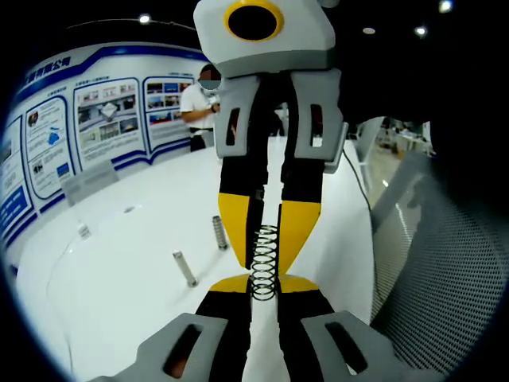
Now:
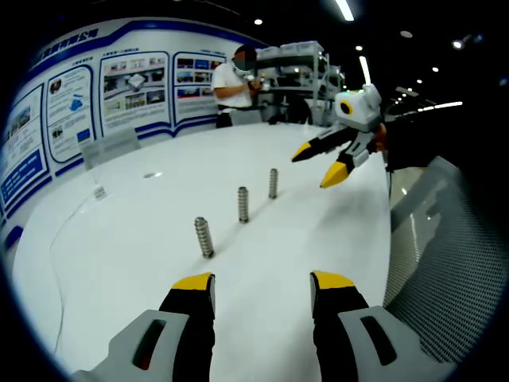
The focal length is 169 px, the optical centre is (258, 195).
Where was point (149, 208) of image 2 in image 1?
[133, 243]
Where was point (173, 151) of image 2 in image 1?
[150, 181]
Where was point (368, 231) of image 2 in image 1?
[348, 238]
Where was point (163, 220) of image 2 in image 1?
[147, 255]
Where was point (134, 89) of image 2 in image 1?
[107, 119]
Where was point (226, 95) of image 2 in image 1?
[195, 118]
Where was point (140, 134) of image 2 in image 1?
[117, 164]
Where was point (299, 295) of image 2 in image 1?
hidden
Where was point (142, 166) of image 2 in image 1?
[122, 200]
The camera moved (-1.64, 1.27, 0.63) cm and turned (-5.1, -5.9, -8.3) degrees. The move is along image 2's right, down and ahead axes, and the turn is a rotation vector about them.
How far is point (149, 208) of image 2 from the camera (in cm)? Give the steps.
Same point in image 1: (133, 243)
Lens distortion: too large to triangulate
Depth by eye ≈ 28.9 cm
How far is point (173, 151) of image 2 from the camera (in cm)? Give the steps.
Same point in image 1: (150, 181)
Lens distortion: too large to triangulate
Depth by eye ≈ 66.2 cm
